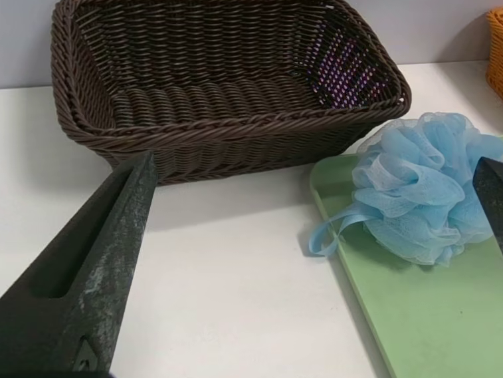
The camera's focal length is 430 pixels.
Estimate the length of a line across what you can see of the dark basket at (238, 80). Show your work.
True size ≈ 29.5 cm
Edge pixels: (54, 87), (408, 87)
Size in pixels = 408 − 54 = 354 px
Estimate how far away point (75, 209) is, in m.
0.37
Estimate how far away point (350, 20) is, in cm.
45.0
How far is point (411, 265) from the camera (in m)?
0.38
